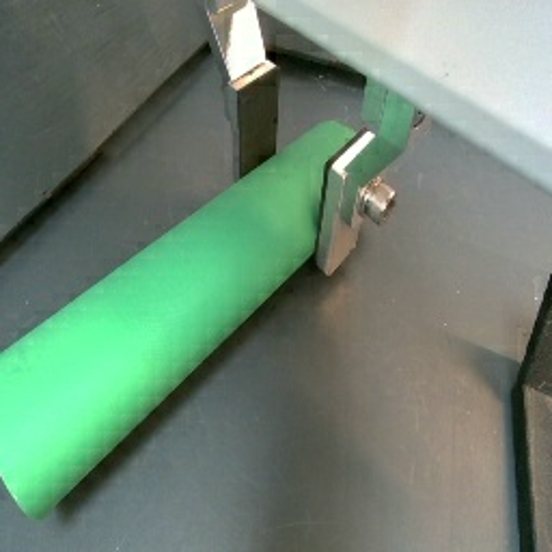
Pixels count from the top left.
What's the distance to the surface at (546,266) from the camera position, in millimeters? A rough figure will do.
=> 153
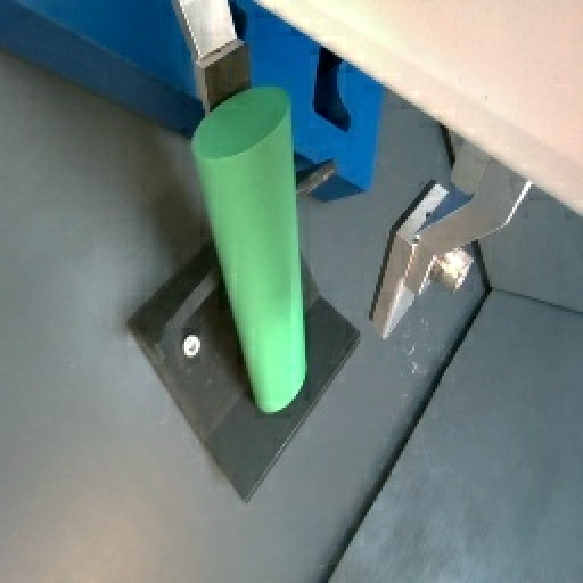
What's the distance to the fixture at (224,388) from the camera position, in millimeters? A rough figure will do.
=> 239
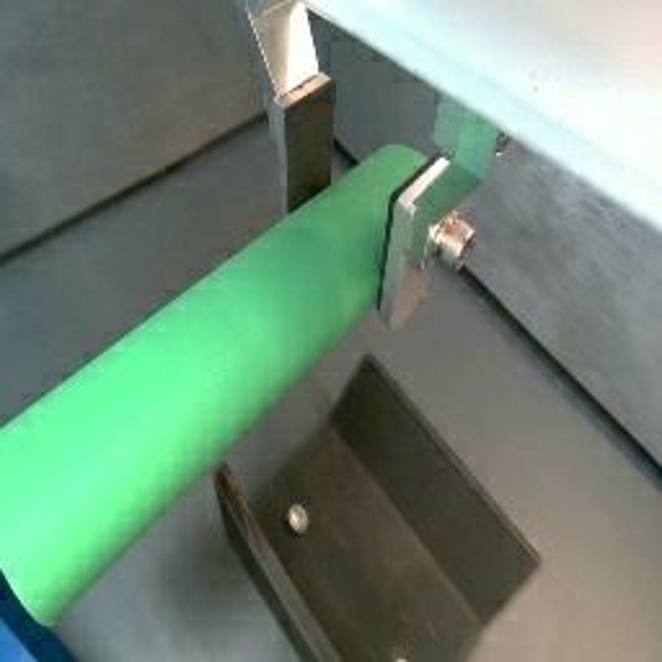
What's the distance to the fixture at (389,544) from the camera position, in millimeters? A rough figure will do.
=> 221
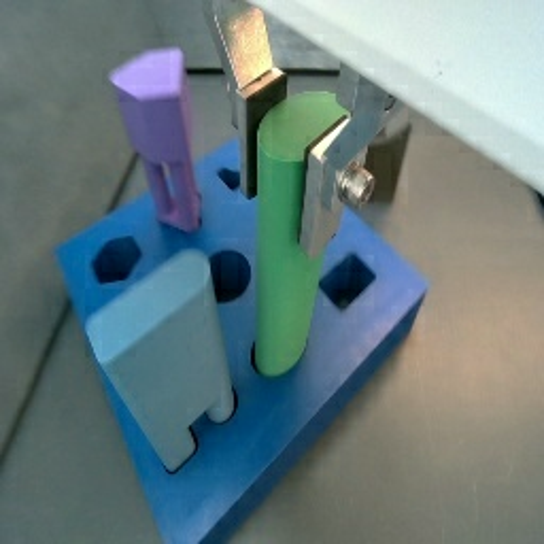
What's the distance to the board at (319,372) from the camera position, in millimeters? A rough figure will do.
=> 231
